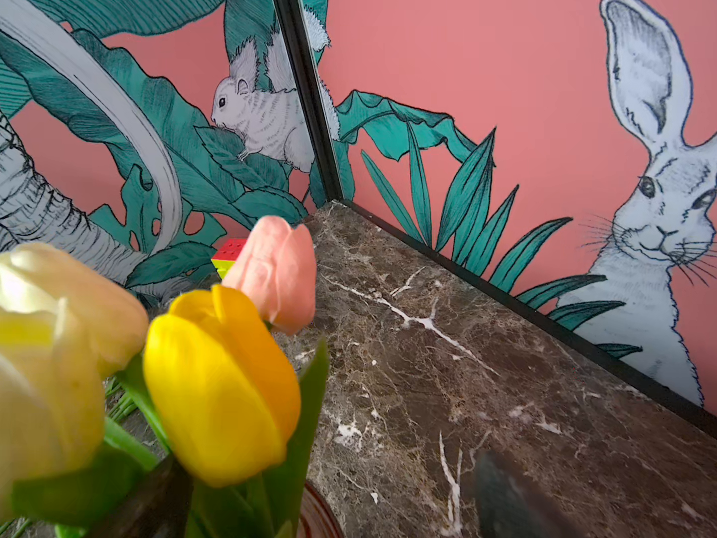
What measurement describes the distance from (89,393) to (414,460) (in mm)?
320

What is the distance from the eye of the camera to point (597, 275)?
14.57 inches

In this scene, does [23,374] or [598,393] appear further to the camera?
[598,393]

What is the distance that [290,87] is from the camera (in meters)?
0.614

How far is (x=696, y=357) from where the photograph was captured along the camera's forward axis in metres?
0.333

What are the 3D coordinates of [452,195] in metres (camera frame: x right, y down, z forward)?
(0.127, -0.094, 0.480)

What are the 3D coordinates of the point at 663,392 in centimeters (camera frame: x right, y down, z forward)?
(29.6, 11.2, 35.7)

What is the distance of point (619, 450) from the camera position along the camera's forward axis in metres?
0.313

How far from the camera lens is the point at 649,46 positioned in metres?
0.259

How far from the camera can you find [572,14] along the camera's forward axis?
283 millimetres

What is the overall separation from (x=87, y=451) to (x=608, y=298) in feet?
1.434

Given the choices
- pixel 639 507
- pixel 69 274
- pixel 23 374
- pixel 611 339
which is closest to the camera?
pixel 23 374

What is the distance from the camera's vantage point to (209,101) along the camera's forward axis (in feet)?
1.775

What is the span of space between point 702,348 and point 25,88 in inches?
31.22

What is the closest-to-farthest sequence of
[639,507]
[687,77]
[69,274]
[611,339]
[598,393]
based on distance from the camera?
1. [69,274]
2. [687,77]
3. [639,507]
4. [598,393]
5. [611,339]

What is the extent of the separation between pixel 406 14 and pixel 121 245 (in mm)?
540

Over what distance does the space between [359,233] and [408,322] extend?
21.0 centimetres

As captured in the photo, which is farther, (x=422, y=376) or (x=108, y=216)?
(x=108, y=216)

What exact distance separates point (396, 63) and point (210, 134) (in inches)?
12.86

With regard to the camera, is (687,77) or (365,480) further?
(365,480)

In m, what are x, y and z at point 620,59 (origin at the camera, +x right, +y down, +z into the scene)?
(0.195, -0.147, 0.274)

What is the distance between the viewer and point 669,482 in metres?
0.292

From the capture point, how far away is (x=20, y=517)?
6.1 centimetres
